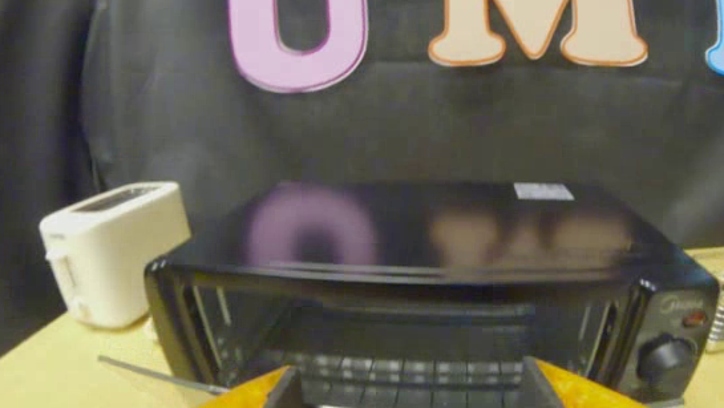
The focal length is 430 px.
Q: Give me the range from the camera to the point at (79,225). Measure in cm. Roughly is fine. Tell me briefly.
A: Roughly 38 centimeters from the viewpoint.
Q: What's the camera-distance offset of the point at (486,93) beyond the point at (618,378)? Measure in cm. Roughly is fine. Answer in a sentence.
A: Depth difference is 44 centimeters.
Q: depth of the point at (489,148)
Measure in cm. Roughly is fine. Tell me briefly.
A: About 66 centimeters from the camera.
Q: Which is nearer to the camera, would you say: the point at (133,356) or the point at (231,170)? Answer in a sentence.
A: It looks like the point at (133,356) is nearer.
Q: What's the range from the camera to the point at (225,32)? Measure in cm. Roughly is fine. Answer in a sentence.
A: Its depth is about 69 centimeters.
